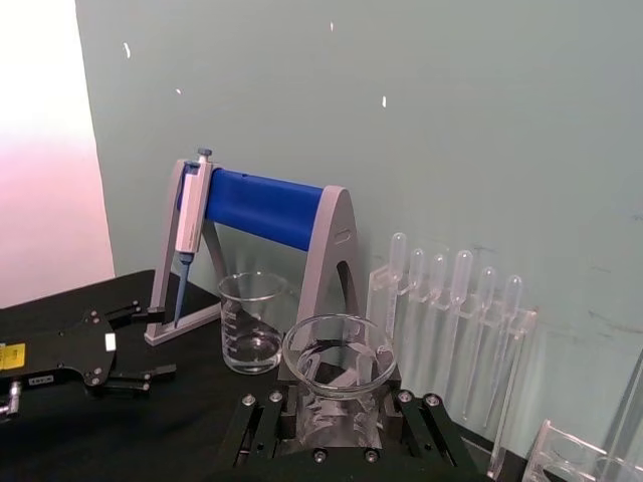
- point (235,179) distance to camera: 49.8 cm
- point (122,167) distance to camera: 92.1 cm
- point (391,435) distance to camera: 14.1 cm
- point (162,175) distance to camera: 80.9 cm
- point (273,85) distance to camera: 54.7 cm
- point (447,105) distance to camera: 39.5 cm
